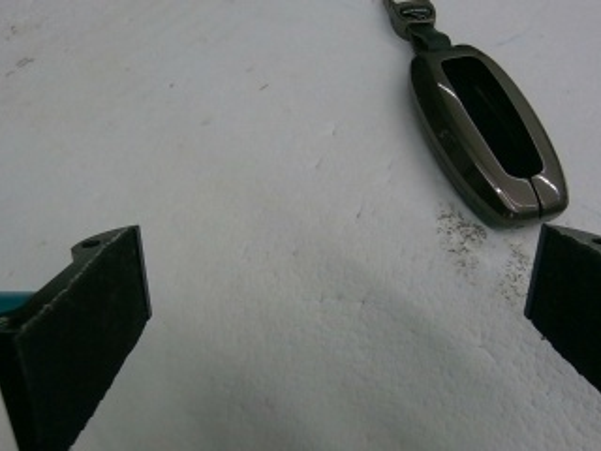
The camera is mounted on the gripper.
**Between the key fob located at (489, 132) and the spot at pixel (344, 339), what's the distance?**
9.3 cm

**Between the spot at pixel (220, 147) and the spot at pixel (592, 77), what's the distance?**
16.9 cm

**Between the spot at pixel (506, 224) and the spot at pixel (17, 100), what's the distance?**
21.8 cm

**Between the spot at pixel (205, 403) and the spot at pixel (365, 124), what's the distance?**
12.3 cm

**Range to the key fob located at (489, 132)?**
15.2 cm

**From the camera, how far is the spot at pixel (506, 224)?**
14.0 cm

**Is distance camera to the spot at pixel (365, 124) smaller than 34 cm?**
Yep

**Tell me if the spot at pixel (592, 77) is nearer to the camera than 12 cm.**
Nope

